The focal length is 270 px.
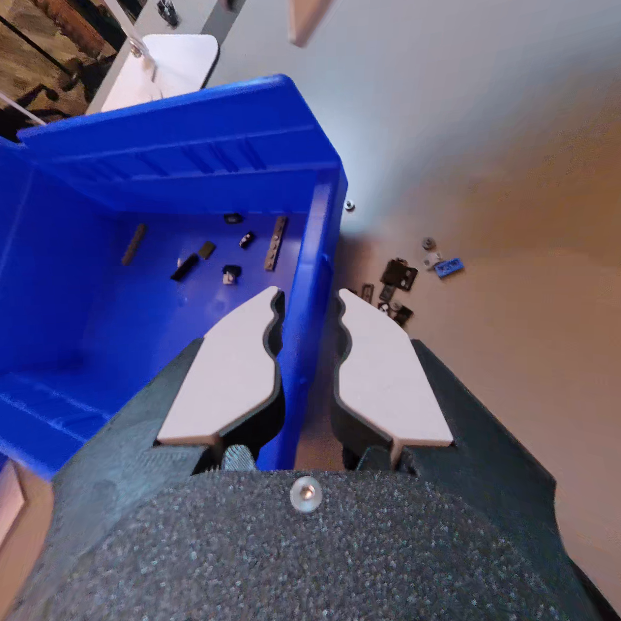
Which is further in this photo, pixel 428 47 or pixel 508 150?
pixel 428 47

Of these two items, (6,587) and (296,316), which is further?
(6,587)

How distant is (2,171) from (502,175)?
0.398 m

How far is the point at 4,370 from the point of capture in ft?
0.807

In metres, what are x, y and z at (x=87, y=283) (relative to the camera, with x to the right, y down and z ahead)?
(-0.247, -0.030, 0.294)

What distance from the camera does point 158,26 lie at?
0.359 meters

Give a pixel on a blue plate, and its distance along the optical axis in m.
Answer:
[449,268], 0.176 m

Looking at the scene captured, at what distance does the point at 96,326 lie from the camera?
0.962ft

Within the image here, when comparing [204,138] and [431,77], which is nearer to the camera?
[204,138]

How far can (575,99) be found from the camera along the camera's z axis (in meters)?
0.171

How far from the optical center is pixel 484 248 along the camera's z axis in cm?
17.5

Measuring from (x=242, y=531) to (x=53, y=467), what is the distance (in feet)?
0.525

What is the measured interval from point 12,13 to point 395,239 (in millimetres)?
4466

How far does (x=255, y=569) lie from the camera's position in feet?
0.132

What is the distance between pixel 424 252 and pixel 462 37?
0.570 feet

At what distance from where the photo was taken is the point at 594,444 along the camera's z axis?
5.53 inches

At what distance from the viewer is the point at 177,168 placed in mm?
205

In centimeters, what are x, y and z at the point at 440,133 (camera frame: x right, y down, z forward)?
(9.7, -13.3, 19.9)

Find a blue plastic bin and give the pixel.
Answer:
(166,159)
